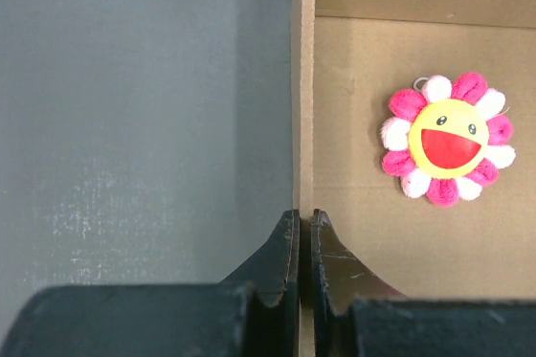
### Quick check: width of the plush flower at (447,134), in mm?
About 66 mm.

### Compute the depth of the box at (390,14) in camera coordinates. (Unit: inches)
About 7.6 in.

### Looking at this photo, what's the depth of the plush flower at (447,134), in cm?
About 18.2 cm.

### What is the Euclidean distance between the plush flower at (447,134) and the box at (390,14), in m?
About 0.070 m.

